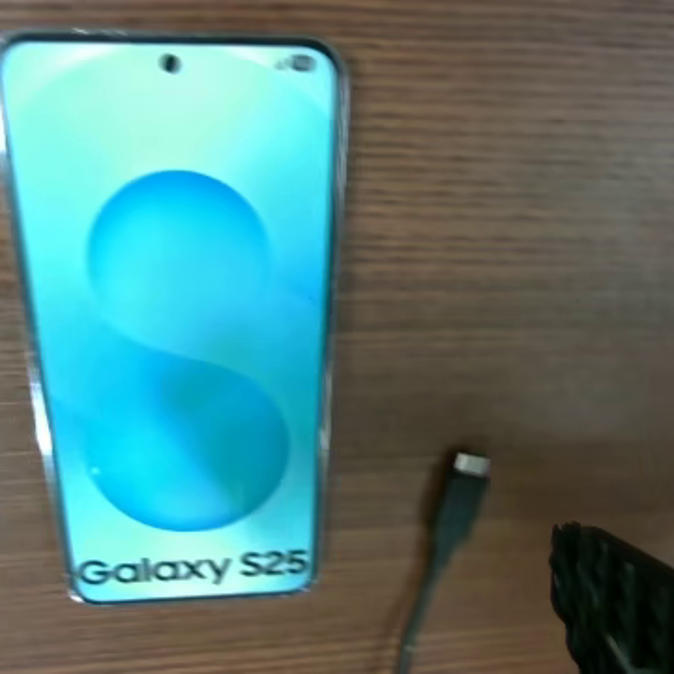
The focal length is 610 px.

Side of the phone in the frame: left.
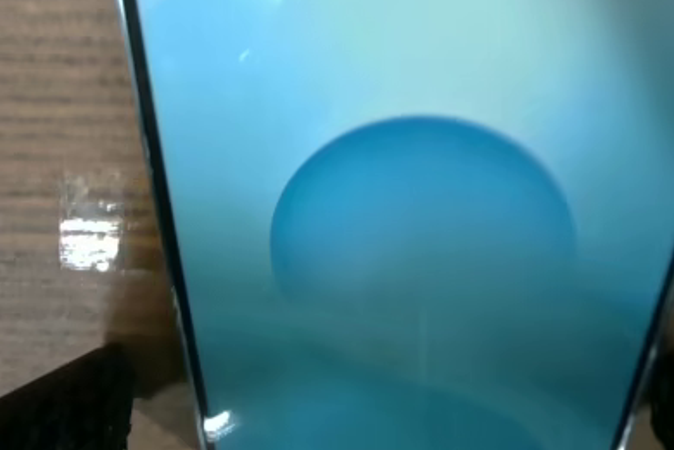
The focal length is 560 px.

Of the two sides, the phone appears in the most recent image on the right.
